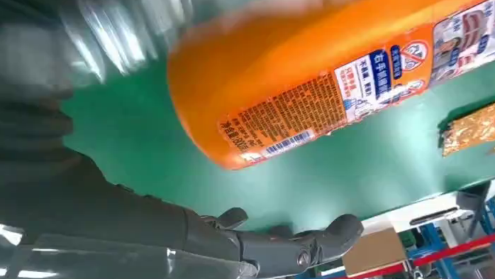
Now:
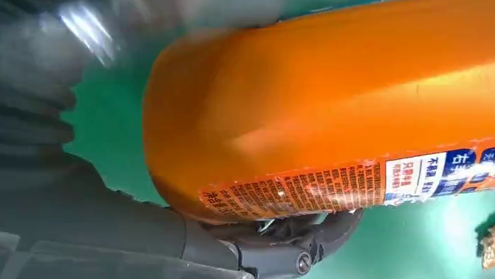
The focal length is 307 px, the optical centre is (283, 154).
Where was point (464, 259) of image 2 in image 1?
[426, 152]
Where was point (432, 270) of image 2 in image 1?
[399, 165]
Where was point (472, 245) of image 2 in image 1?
[434, 139]
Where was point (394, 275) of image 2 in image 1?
[368, 174]
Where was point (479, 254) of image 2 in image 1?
[440, 145]
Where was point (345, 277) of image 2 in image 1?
[327, 181]
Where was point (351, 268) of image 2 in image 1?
[332, 173]
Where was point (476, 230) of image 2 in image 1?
[439, 126]
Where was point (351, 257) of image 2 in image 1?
[331, 164]
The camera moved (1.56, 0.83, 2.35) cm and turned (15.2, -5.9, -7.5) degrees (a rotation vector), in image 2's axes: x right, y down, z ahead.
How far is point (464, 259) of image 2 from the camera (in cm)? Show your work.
Match in image 1: (426, 152)
Lens distortion: small
With the camera's turn undone = (426, 152) rotated by (-15.2, 5.9, 7.5) degrees = (467, 261)
Disparity in x = 467 − 464 = 3 px, too small to triangulate
Estimated depth ≈ 37.0 cm
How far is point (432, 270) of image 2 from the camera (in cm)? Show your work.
Match in image 1: (399, 165)
Lens distortion: small
With the camera's turn undone = (399, 165) rotated by (-15.2, 5.9, 7.5) degrees = (436, 271)
Disparity in x = 436 − 432 = 4 px, too small to triangulate
Estimated depth ≈ 38.9 cm
